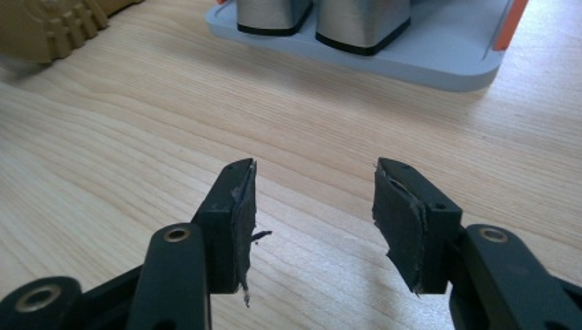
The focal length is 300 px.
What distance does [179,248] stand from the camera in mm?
63

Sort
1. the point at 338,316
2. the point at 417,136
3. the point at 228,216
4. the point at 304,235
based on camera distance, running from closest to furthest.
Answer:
the point at 228,216 → the point at 338,316 → the point at 304,235 → the point at 417,136

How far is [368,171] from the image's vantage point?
15.8 cm

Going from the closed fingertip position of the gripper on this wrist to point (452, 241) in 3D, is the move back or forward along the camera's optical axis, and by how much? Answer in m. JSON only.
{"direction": "back", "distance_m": 0.042}

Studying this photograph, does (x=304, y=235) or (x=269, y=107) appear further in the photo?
(x=269, y=107)

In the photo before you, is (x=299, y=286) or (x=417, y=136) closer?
(x=299, y=286)

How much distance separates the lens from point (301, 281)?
0.428 ft

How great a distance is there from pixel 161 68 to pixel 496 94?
247 mm

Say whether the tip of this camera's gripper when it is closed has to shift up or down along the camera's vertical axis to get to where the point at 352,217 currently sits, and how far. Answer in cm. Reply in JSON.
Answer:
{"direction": "down", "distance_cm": 1.9}

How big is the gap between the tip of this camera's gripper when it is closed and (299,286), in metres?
0.05

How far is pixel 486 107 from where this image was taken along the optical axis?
0.17m

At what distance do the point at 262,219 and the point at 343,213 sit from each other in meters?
0.04

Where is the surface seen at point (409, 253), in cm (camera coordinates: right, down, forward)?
(3.1, 2.3, 7.8)

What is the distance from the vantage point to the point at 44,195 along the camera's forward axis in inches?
7.32

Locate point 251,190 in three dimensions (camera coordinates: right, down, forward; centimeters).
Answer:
(-1.2, 0.8, 9.1)

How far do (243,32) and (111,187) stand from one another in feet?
0.49

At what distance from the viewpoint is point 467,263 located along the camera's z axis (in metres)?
0.06

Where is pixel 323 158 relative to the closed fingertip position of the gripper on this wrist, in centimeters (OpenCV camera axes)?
(1.0, -1.0, 5.6)

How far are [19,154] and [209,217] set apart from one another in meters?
0.23

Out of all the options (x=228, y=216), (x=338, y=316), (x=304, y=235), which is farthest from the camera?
(x=304, y=235)

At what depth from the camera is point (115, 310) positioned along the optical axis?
60 millimetres

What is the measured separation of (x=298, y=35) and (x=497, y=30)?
13.4cm

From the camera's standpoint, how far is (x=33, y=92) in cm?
26.2

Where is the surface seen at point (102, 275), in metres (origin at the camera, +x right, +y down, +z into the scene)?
(-0.093, 0.055, 0.147)

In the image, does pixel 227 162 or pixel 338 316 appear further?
pixel 227 162

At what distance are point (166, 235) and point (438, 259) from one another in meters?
0.06

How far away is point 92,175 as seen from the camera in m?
0.19
